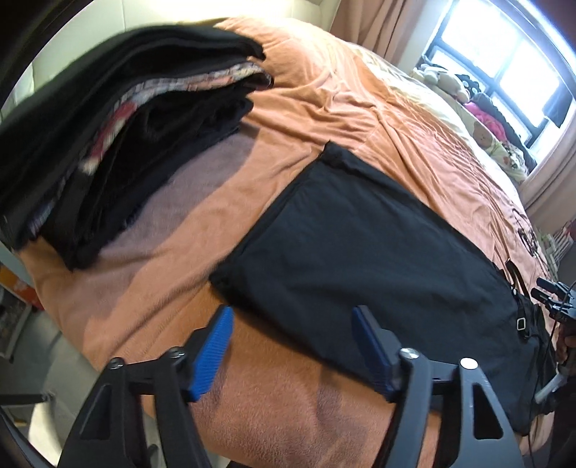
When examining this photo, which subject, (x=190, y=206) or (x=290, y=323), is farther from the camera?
(x=190, y=206)

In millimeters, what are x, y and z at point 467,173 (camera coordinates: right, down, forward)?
(534, -227, 474)

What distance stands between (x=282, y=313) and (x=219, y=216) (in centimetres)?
10.1

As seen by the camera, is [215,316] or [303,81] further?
[303,81]

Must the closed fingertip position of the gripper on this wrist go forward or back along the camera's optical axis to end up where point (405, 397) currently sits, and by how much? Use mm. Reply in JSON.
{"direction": "back", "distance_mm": 81}

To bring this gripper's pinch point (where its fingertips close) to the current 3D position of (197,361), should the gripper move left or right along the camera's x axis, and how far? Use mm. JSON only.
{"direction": "left", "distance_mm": 33}

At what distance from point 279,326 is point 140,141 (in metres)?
0.153

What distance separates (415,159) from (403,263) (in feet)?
0.982

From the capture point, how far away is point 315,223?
203 millimetres

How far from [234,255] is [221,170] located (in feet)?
0.370

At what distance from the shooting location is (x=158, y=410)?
4.4 centimetres

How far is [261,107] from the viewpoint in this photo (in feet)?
1.075

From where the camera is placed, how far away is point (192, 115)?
0.145 meters

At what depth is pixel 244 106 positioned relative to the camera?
23.6 cm

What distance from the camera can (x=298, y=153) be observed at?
269 mm

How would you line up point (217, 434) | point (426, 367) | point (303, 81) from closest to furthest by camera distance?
point (426, 367) < point (217, 434) < point (303, 81)

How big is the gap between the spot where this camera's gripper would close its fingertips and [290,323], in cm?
2.2

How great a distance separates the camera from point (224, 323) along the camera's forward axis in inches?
4.02

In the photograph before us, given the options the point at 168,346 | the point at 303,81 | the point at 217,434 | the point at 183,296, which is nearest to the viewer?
the point at 217,434

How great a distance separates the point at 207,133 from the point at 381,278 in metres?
0.234

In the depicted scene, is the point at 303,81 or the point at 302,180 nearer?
the point at 302,180

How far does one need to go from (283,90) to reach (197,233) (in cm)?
35.1

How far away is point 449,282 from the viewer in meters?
0.214

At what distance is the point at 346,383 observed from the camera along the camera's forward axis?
0.132 m

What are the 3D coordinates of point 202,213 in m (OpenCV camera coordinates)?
(-0.077, -0.032, 0.186)

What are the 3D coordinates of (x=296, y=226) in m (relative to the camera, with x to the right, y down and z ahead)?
(0.006, -0.020, 0.195)

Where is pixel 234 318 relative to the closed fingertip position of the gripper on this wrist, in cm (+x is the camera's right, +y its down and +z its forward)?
(-3.6, 1.2, 1.1)
